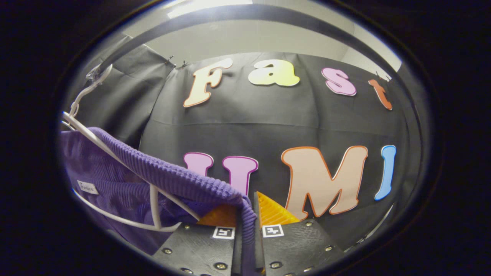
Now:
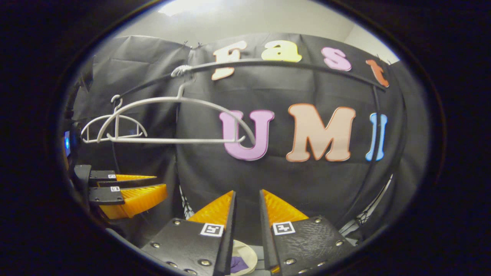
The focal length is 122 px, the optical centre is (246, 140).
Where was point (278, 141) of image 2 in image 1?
hidden
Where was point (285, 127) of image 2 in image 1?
[277, 183]
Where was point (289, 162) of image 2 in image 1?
hidden
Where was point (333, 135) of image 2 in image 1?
[341, 185]
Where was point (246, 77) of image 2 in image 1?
[224, 106]
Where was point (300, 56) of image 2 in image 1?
[297, 79]
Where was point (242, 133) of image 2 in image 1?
hidden
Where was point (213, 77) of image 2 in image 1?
[185, 103]
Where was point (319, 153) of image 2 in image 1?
[321, 210]
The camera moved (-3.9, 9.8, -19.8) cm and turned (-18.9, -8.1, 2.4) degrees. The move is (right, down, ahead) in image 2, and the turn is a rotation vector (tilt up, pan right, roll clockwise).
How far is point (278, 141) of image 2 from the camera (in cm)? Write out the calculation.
Match in image 1: hidden, so can't triangulate
Depth by eye ≈ 62.0 cm
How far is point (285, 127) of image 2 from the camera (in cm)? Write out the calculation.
Match in image 1: (277, 183)
Lens distortion: too large to triangulate
Depth by eye ≈ 59.6 cm
